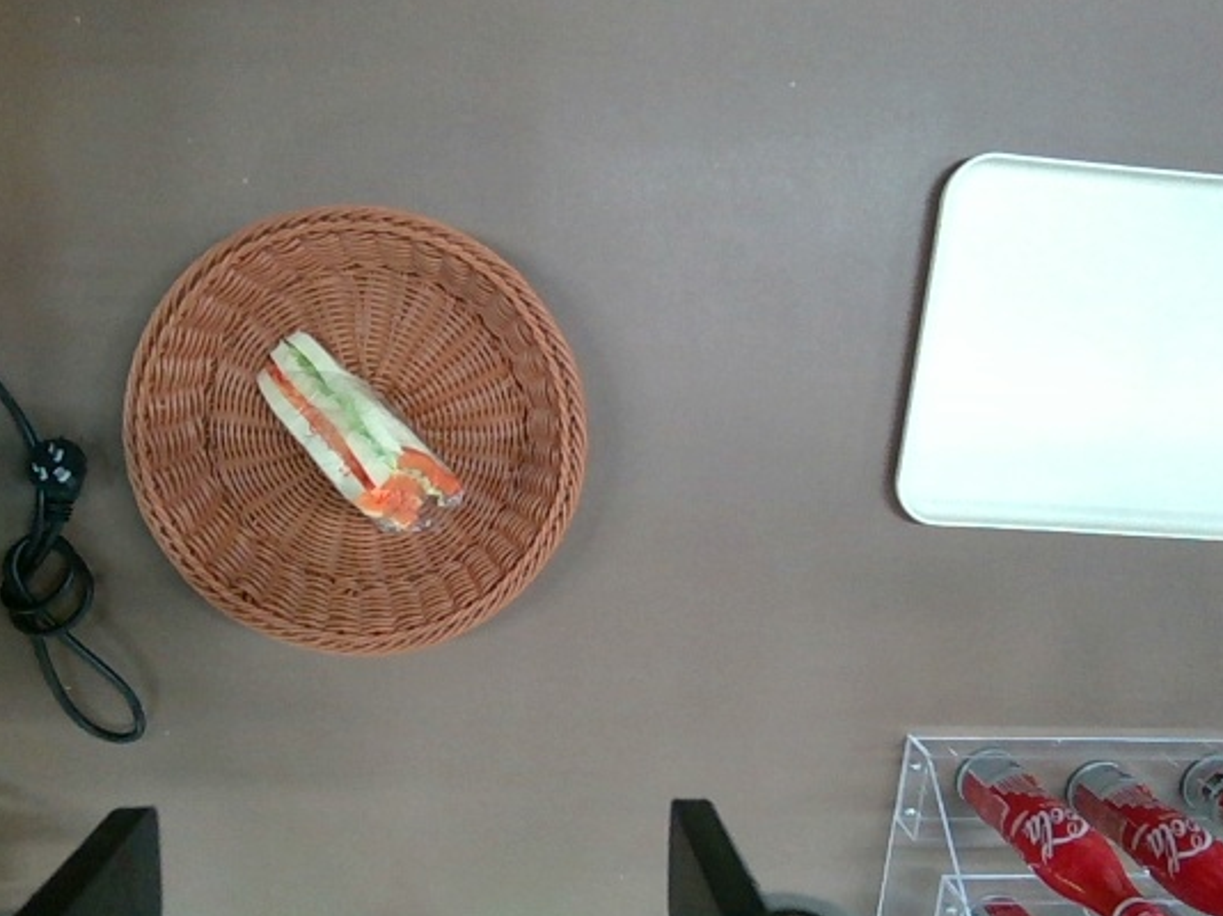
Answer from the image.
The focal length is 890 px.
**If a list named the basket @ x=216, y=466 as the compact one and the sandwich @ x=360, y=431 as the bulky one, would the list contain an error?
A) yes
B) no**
A

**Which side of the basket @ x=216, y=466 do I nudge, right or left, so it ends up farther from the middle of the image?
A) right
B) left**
A

